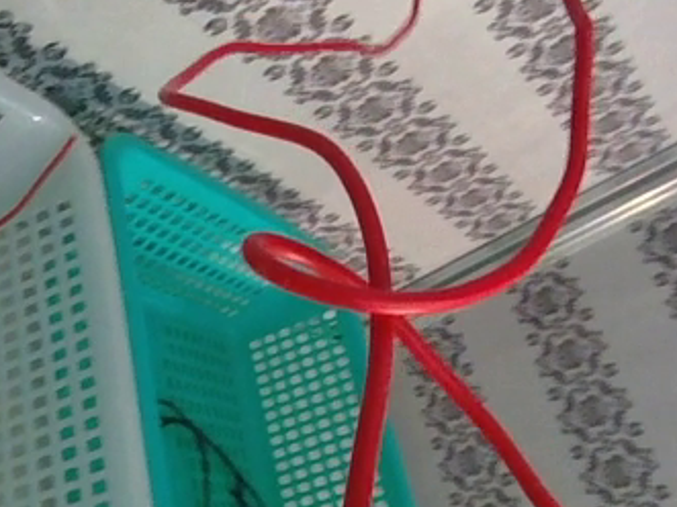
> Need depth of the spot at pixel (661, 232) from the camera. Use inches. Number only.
30.0
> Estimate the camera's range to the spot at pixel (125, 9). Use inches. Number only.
18.7
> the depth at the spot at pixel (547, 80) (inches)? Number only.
24.7
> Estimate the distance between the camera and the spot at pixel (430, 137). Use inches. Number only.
25.7
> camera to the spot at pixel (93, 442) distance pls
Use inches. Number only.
14.5
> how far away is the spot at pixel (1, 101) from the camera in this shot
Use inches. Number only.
16.4
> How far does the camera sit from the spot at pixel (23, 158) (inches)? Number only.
17.2
